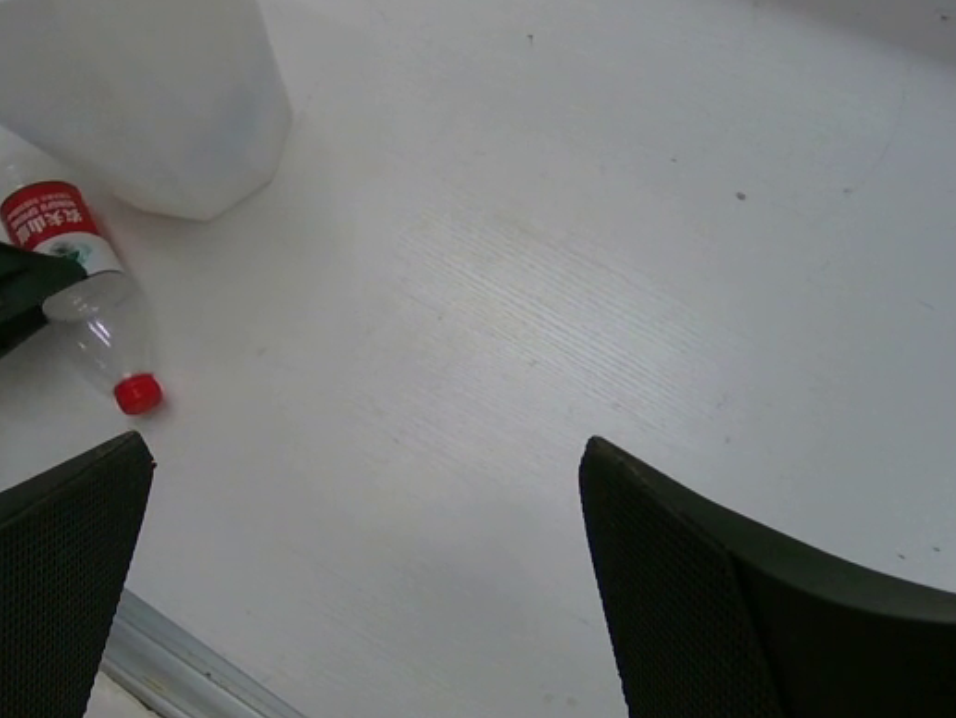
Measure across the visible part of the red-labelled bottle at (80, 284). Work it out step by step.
True span ≈ 6.3 cm
Edges: (42, 305), (119, 263)
Span in pixels = √((119 − 42)² + (305 − 263)²) = 88 px
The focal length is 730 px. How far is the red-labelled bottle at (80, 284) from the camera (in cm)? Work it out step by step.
Distance from the camera = focal length × true span / span in pixels = 730 × 6.3 / 88 = 52.3 cm
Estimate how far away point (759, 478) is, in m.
0.488
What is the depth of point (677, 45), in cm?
55.9
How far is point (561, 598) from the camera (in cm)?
49.1
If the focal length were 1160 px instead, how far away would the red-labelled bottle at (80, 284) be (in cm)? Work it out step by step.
Distance from the camera = focal length × true span / span in pixels = 1160 × 6.3 / 88 = 83.0 cm
